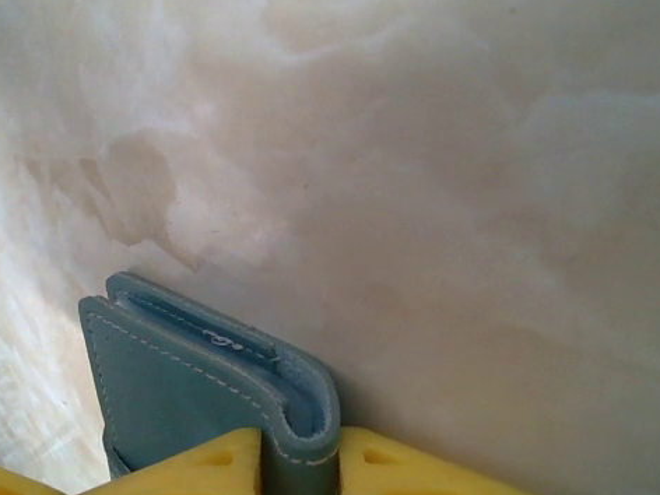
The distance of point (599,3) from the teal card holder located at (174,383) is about 88 mm.
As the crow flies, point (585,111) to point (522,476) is 49 mm.
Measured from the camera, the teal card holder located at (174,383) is 102 mm away.
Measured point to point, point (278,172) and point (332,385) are 35 mm apart.
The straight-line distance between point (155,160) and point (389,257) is 56 mm.
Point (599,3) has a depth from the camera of 51 mm.
